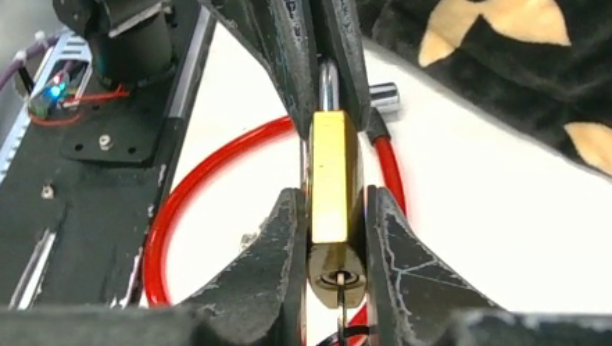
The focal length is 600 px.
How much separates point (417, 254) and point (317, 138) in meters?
0.041

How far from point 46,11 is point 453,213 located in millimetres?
414

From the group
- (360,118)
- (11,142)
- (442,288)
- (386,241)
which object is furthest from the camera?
(11,142)

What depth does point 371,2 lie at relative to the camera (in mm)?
511

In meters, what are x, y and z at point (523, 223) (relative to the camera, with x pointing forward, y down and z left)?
(0.422, 0.036, -0.156)

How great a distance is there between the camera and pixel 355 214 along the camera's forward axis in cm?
12.1

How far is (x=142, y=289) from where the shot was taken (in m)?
0.405

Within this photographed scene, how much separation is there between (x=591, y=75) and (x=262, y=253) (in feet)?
1.214

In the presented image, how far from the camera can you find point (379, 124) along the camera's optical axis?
0.458 m

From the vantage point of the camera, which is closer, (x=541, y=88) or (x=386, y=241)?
(x=386, y=241)

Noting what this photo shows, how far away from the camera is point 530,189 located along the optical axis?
43.9 cm

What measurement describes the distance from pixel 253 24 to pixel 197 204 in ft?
0.924

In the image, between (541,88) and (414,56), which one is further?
(414,56)

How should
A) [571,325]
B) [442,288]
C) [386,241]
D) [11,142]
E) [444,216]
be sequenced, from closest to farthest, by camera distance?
[571,325] → [442,288] → [386,241] → [444,216] → [11,142]

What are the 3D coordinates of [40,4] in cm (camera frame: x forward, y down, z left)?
(57.0, -15.8, 24.8)

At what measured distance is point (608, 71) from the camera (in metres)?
0.389

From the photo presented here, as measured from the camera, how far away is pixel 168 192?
1.481 feet

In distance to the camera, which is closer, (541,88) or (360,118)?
(360,118)

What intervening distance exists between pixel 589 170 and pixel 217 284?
42.4 centimetres

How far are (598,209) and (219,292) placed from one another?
410 millimetres

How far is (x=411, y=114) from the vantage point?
0.483m

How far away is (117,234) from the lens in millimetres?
425

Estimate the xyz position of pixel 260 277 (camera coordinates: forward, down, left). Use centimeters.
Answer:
(9.1, 1.5, 0.7)
